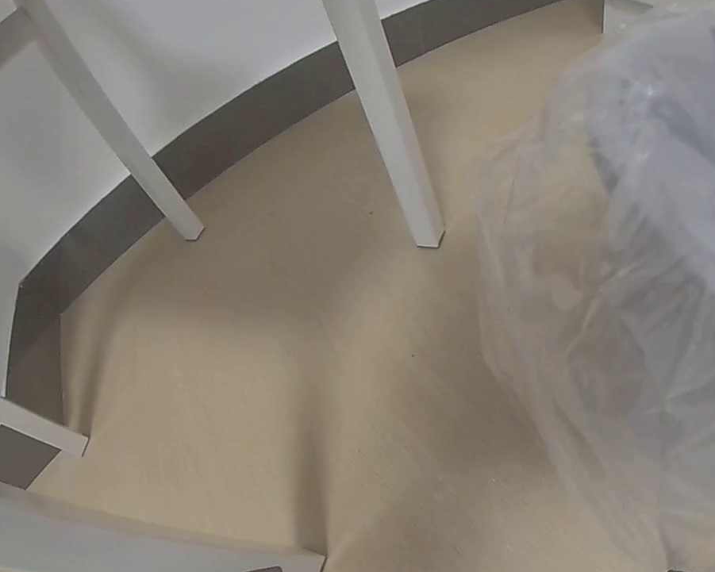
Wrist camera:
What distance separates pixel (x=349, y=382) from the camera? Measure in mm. 367 mm.
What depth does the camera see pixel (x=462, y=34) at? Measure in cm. 75.5 cm.
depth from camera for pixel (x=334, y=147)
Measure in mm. 628 mm.
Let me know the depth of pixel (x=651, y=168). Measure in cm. 8.8 cm.
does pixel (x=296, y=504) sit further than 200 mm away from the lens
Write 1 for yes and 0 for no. 1
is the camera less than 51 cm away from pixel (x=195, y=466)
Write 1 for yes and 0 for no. 1
